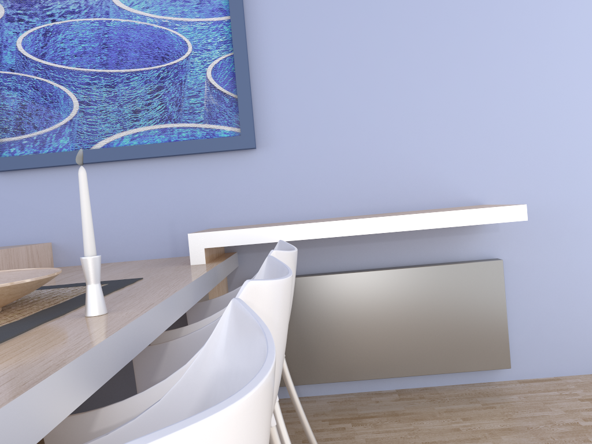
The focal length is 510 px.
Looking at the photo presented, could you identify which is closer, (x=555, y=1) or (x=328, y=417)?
(x=328, y=417)

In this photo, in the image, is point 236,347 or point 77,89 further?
point 77,89

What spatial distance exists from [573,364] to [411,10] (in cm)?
183

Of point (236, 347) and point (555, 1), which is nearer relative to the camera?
point (236, 347)

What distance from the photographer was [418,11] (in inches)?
93.8

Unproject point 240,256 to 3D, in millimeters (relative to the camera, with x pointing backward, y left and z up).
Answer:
(-2435, 262, -166)

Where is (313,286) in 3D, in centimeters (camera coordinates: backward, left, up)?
(-235, -8, -30)

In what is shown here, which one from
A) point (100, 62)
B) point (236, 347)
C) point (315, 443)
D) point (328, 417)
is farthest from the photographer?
point (100, 62)

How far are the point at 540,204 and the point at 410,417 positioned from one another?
115 centimetres

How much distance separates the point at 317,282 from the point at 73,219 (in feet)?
3.93

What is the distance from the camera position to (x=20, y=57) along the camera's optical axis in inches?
92.8

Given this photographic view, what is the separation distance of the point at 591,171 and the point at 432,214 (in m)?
0.99

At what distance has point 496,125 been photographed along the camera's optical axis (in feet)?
7.85

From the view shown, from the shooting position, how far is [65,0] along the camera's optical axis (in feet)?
7.70

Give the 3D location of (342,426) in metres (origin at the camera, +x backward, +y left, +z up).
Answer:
(-2.08, -0.19, -0.83)

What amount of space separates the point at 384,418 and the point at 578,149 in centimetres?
152

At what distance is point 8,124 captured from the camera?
7.77ft

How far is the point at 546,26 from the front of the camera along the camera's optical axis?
237cm

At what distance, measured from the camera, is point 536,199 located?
2.40 meters

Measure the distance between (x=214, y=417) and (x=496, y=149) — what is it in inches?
92.2

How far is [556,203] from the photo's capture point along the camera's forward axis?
240cm

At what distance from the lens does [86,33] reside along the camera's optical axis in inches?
92.4

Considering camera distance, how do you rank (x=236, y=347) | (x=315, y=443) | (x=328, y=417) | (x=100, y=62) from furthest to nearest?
(x=100, y=62)
(x=328, y=417)
(x=315, y=443)
(x=236, y=347)
